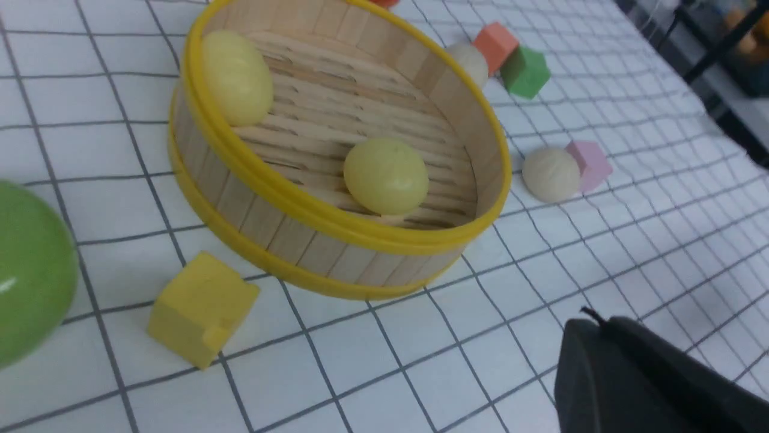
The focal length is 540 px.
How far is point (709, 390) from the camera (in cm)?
8.9
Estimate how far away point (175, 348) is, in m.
0.259
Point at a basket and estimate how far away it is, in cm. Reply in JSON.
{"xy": [270, 223], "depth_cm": 28.6}
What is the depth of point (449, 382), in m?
0.330
